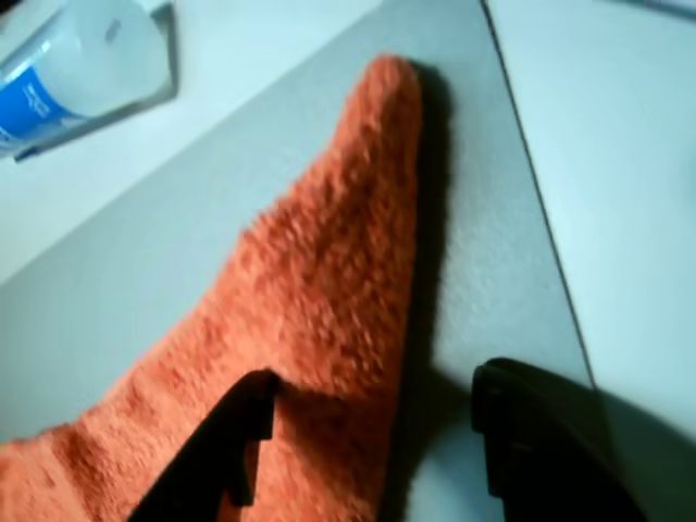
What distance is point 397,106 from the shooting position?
0.131 metres

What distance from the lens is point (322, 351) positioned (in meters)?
0.134

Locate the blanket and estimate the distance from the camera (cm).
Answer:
(317, 303), 13.5 cm

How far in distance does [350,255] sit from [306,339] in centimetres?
1.8

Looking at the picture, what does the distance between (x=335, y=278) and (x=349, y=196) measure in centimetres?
1.6

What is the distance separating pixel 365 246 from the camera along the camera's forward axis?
5.23 inches

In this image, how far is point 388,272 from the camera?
13.4 centimetres

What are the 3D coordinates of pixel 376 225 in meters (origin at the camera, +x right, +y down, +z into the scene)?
(0.001, -0.006, 0.133)

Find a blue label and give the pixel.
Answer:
(29,106)

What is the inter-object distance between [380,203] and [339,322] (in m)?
0.023

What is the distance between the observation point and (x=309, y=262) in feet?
0.441

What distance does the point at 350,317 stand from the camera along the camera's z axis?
0.437ft

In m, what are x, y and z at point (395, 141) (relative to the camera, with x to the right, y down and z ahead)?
(0.004, -0.021, 0.131)

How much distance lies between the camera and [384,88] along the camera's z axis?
13.1 cm

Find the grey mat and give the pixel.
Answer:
(488, 238)

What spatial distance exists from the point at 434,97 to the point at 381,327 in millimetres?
48

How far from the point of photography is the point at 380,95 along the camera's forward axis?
0.430 ft
